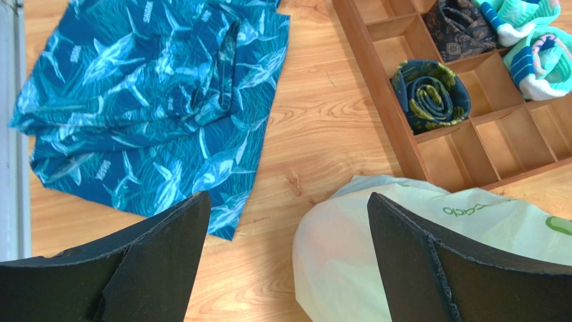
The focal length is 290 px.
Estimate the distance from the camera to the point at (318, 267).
About 24.9 cm.

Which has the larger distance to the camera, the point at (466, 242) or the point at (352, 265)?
The point at (352, 265).

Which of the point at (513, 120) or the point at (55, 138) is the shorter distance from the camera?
The point at (55, 138) is nearer.

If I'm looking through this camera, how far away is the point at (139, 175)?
I'd say 36.1 cm.

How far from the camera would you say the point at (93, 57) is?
The point at (93, 57) sits about 37.8 cm away.

